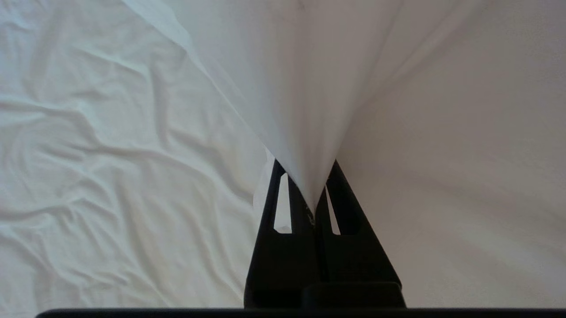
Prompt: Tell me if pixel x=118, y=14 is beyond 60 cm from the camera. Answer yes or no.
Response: no

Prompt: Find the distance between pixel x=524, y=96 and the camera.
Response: roughly 36.6 cm

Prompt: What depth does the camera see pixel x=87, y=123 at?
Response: roughly 41.1 cm

